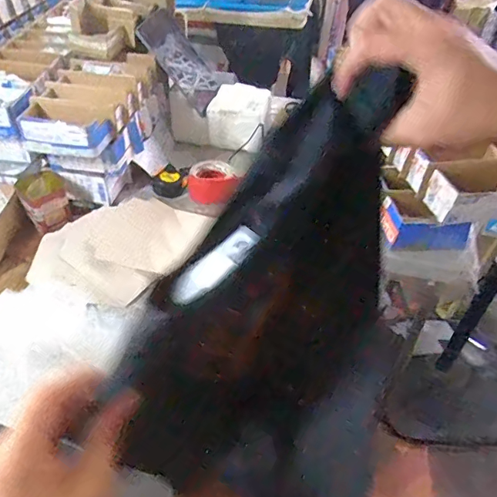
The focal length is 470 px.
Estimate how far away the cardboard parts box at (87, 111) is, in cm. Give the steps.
Opposite edges: (136, 53), (39, 153)
Physical size ≈ 29.6 cm
Size in pixels = √((136 - 39)² + (153 - 53)²) = 139 px
Depth = focal length · physical size / size in pixels = 470 · 29.6 / 139 = 100.1 cm
